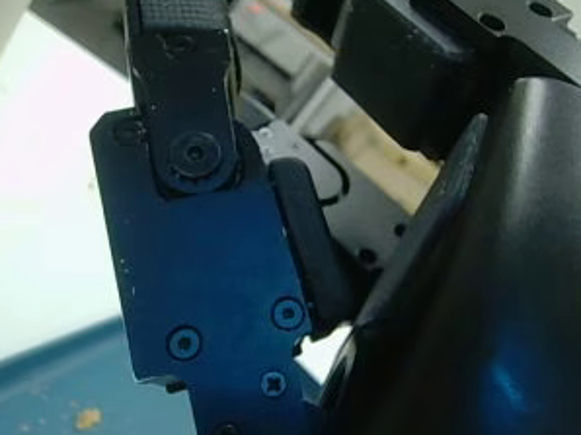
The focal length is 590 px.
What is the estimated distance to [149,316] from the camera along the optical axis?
76 mm

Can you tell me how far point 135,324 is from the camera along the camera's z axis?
7.6 centimetres

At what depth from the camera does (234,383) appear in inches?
2.89

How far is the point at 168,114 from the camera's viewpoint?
8.0 centimetres

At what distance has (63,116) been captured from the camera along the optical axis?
1.379 feet

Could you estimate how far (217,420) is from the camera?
73 millimetres

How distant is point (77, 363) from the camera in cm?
24.8

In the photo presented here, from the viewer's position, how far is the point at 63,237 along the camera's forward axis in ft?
1.030
